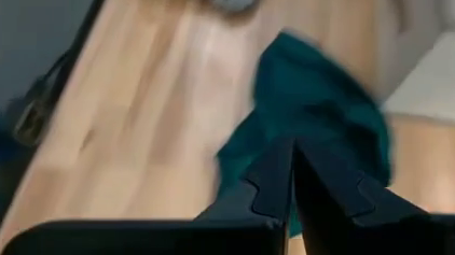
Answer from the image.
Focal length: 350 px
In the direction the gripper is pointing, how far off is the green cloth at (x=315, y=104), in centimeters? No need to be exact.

33

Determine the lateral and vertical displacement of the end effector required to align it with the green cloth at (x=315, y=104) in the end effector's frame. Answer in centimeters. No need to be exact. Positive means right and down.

(6, 12)

